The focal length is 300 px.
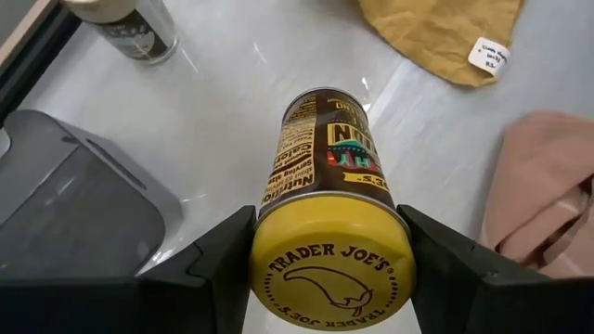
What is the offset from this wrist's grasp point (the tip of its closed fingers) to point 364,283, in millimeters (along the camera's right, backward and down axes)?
(7, 29, 12)

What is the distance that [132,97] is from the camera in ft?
0.96

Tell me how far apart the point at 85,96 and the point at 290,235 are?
1.012ft

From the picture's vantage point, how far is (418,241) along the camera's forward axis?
8.4 centimetres

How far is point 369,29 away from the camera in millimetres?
315

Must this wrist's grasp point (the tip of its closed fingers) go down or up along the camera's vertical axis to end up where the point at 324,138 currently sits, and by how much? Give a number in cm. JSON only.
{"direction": "up", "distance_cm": 3.0}

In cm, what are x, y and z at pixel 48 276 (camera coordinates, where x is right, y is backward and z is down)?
(-23.6, -28.0, 10.0)

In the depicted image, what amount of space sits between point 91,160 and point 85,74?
85mm

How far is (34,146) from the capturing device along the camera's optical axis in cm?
28.1

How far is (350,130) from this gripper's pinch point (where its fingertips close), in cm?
3.7

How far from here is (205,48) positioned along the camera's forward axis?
30.0cm

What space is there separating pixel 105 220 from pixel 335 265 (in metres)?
0.29

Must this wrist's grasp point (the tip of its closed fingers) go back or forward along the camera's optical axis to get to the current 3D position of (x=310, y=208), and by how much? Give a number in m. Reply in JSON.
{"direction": "back", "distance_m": 0.032}

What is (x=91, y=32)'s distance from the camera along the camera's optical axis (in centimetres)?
28.9

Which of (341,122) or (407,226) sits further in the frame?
(341,122)

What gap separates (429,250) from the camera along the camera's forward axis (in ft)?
0.26

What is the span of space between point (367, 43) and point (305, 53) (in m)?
0.07

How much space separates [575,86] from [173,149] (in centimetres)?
44.6

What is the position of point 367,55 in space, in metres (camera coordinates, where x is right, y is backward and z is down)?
(0.072, -0.315, -0.120)

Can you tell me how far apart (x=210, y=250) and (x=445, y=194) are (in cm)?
30.8

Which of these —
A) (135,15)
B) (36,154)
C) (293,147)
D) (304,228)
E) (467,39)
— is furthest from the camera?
(467,39)

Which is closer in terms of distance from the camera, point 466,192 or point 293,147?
point 293,147

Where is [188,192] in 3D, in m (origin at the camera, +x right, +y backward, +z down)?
(-0.109, -0.298, 0.023)

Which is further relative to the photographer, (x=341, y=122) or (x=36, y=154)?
(x=36, y=154)

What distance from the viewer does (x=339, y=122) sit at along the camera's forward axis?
4.80 inches

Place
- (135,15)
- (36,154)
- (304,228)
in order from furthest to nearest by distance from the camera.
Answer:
(36,154) > (135,15) > (304,228)

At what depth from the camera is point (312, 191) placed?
8.3 cm
